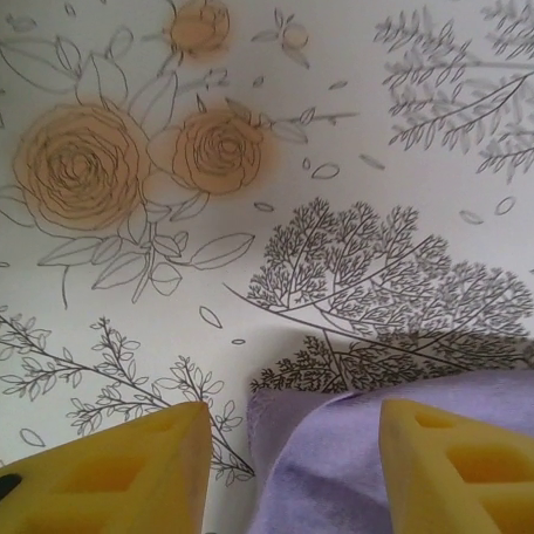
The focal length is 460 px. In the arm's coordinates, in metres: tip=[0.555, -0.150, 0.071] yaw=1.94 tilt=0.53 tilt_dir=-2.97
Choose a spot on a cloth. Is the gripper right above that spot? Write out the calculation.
Cloth: pixel (313, 440)
Where the gripper would land: (277, 376)
Offset right in the image ≈ 0.010 m
Offset up in the image ≈ -0.019 m
Image right, in the arm's axes = (cos(yaw), sin(yaw)) = (cos(1.94), sin(1.94)) = (-0.361, 0.933)
Image up, in the arm's axes = (-sin(yaw), cos(yaw)) = (-0.933, -0.361)
Move = offset right × image right + offset up × image up = 0.010 × (-0.361, 0.933) + (-0.019) × (-0.933, -0.361) = (0.014, 0.016) m
Target = tip + move = (0.555, -0.150) + (0.014, 0.016) = (0.569, -0.134) m
Distance to move = √(0.014² + 0.016²) = 0.021 m
Lined up (within 0.02 m)? 0.021 ≥ 0.02, so no
